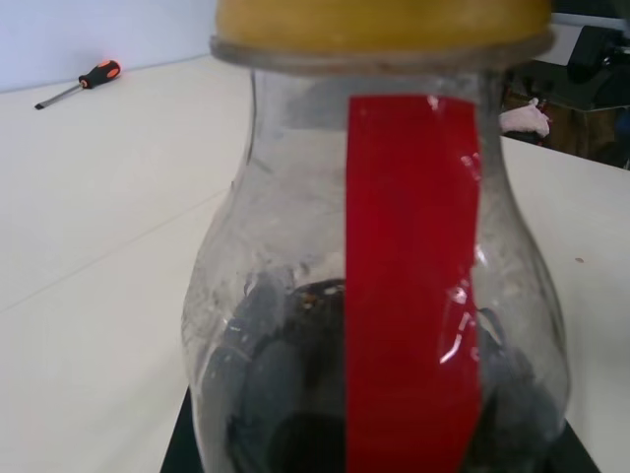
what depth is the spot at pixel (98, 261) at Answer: Close to 11.3 inches.
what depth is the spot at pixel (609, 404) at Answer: Close to 9.2 inches.
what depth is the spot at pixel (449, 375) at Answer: Close to 2.8 inches.
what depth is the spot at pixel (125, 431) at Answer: Close to 7.6 inches.
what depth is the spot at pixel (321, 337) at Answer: Close to 3.2 inches.
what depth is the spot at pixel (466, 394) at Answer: Close to 2.7 inches.
